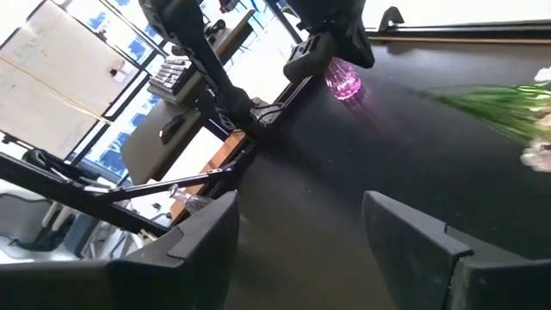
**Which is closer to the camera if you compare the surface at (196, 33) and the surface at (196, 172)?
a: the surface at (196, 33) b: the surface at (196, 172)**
a

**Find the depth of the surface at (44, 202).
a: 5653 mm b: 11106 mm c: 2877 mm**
c

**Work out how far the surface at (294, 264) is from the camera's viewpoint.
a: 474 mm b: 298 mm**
a

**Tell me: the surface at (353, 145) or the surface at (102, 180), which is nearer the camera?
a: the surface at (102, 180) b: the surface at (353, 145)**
b

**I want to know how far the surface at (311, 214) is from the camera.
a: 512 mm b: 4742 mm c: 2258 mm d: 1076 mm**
a

